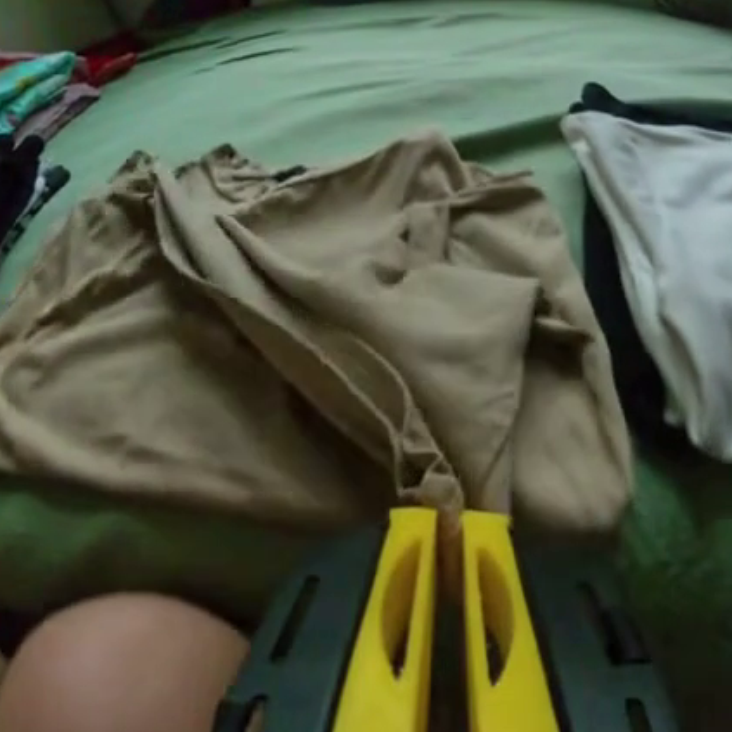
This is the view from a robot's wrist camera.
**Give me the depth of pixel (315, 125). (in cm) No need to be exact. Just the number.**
53

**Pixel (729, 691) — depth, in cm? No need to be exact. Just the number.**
17

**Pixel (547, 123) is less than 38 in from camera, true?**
Yes

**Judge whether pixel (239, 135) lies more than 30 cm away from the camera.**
Yes

